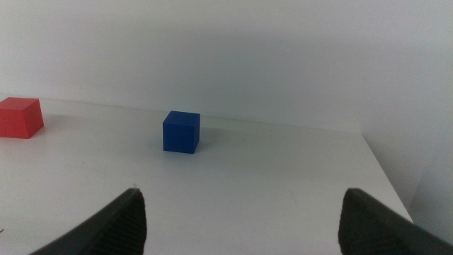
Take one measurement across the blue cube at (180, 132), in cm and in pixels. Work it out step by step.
Real span ≈ 7.0 cm
Edge pixels: (180, 152), (181, 112)
Apparent span = √((181 − 180)² + (152 − 112)²) = 40 px
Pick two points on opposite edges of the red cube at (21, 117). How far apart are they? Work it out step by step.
Real span ≈ 6.9 cm
Edge pixels: (21, 98), (21, 138)
Apparent span = 138 − 98 = 40 px
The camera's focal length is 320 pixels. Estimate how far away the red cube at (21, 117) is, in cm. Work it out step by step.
Depth = focal length × real span ÷ apparent span = 320 × 6.9 ÷ 40 = 55.2 cm
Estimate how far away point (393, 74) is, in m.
0.592
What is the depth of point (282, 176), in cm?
47.9
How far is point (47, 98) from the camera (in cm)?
69.2
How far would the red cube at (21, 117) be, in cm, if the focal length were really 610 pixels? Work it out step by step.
Depth = focal length × real span ÷ apparent span = 610 × 6.9 ÷ 40 = 105.2 cm
